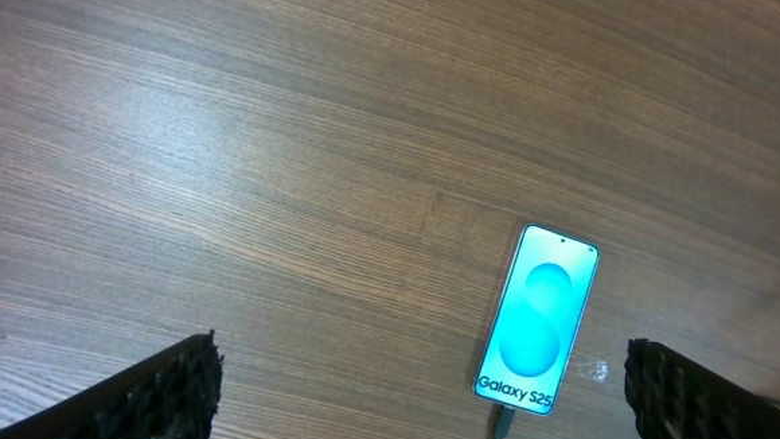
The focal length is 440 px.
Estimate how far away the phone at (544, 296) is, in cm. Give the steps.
Physical span ≈ 14.7 cm
Opposite edges: (511, 406), (564, 234)
Span in the image = √((564 - 511)² + (406 - 234)²) = 180 px
Distance from the camera = focal length × physical span / span in the image = 440 × 14.7 / 180 = 35.9 cm
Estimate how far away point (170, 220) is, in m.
0.329
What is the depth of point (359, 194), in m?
0.351
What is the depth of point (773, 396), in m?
0.395
